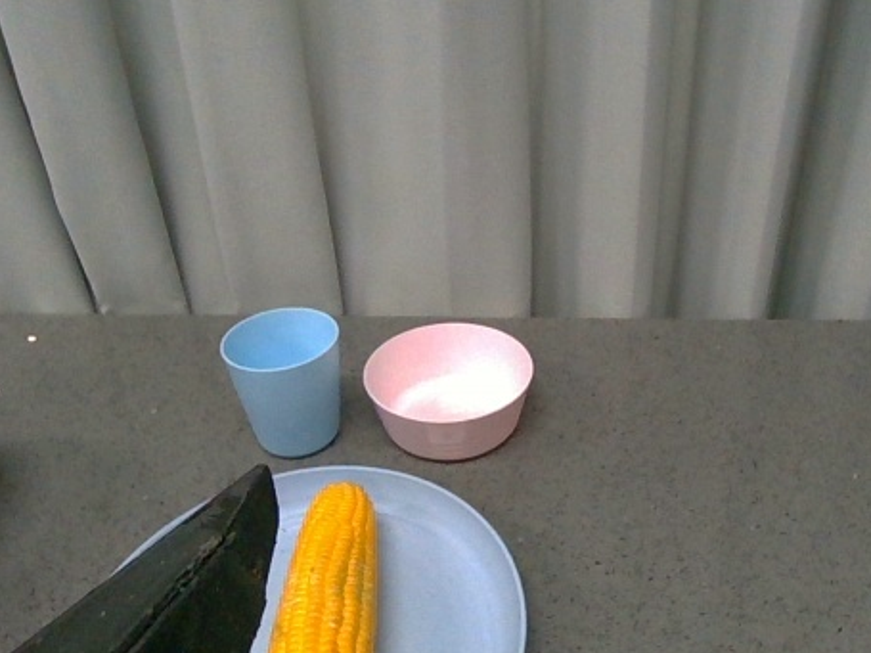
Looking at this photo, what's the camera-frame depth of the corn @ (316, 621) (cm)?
35.0 centimetres, roughly.
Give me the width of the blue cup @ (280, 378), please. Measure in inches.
Looks like 2.7 inches.
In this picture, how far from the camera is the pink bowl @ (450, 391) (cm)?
The camera is 58.6 centimetres from the pink bowl @ (450, 391).
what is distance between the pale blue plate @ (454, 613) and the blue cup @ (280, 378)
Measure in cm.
I get 18.3 centimetres.
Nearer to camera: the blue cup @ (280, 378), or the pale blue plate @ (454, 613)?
That would be the pale blue plate.
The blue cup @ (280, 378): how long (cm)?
About 10.3 centimetres, I think.
